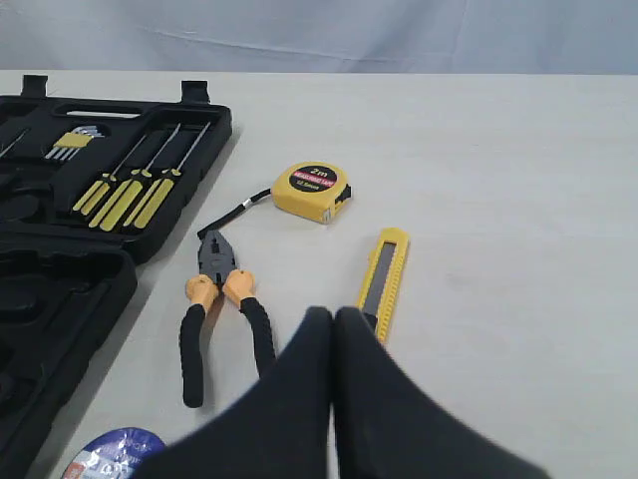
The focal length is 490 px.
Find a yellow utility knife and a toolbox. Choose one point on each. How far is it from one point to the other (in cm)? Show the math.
Yellow utility knife: at (384, 280), depth: about 33.8 cm
Toolbox: at (59, 249), depth: about 33.6 cm
Gap across the image: about 22.2 cm
Depth gap = 33.8 - 33.6 = 0.2 cm
Total distance = sqrt(gap across the image^2 + depth gap^2) = sqrt(22.2^2 + 0.2^2) = 22.2 cm
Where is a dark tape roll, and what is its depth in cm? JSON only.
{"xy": [112, 454], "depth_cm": 24.2}
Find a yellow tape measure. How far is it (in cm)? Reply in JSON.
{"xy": [310, 191], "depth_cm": 40.3}
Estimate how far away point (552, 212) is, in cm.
40.4
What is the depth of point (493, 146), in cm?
48.9
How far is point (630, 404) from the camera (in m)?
0.271
